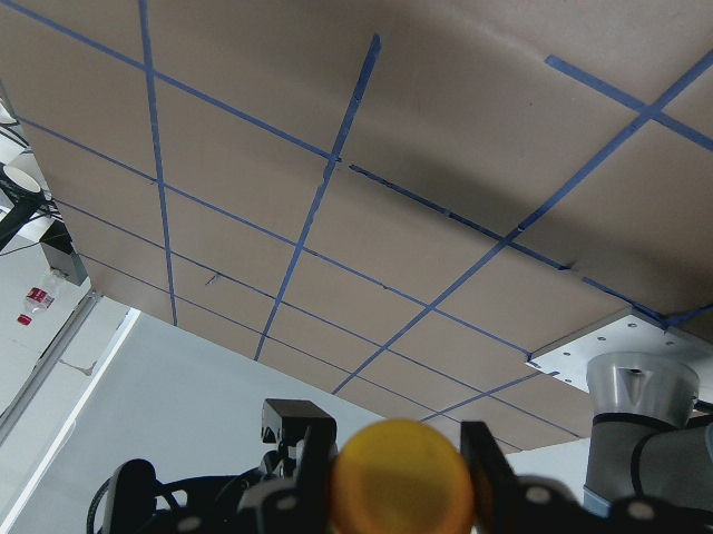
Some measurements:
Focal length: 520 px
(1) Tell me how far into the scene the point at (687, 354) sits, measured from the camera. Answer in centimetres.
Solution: about 71.1 centimetres
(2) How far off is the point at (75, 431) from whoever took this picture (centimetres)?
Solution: about 213.7 centimetres
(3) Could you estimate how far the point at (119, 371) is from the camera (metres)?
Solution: about 2.209 metres
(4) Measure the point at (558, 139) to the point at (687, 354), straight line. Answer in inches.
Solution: about 16.3 inches
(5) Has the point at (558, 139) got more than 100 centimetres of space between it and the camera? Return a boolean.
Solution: false
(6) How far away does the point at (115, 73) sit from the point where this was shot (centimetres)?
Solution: about 63.9 centimetres
